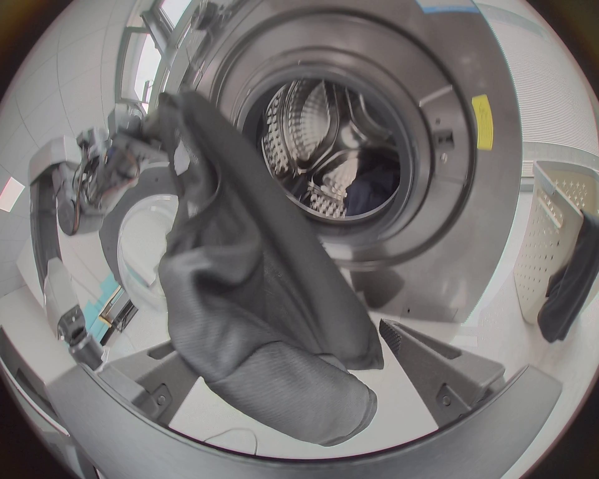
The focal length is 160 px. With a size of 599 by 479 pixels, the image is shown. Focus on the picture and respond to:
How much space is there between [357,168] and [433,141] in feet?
1.214

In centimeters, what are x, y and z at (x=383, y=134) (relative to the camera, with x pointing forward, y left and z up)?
(35.7, -22.5, 28.2)

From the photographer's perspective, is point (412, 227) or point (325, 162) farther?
point (325, 162)

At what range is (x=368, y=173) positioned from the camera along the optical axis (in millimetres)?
372

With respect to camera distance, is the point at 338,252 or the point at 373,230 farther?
the point at 338,252

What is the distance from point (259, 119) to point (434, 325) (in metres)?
0.649

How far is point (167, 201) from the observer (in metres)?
0.291

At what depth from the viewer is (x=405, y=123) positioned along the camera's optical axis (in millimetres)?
132

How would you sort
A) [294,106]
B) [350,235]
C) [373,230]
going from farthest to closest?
[294,106], [350,235], [373,230]

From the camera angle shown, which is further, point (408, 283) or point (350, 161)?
point (350, 161)

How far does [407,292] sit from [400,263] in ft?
0.335

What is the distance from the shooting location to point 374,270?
32.0 centimetres

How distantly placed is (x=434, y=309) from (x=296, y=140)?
25.57 inches

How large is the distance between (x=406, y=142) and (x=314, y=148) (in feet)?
1.356

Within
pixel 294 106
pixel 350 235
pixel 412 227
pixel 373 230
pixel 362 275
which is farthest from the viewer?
pixel 294 106

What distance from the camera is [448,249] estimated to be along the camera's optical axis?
0.194 m

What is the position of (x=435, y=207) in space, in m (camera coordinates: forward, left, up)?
(0.174, -0.181, 0.042)

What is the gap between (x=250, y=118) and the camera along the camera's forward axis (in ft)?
0.759

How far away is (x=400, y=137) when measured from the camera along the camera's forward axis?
14.4 centimetres

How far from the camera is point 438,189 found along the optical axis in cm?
15.8

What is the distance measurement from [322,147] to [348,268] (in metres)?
0.386

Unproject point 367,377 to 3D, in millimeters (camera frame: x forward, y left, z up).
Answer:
(325, -178, -365)

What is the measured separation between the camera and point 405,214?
206mm
